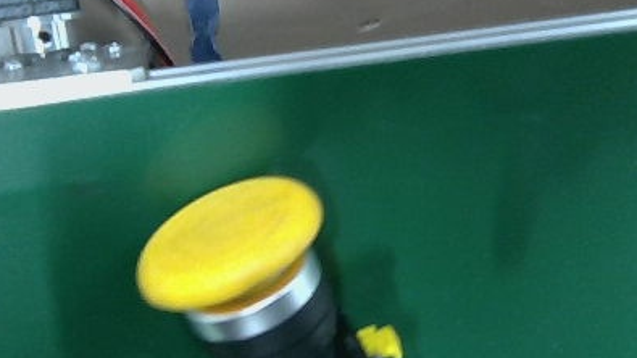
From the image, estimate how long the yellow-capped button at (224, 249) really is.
~41mm.
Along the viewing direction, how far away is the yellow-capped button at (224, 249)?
~148mm.
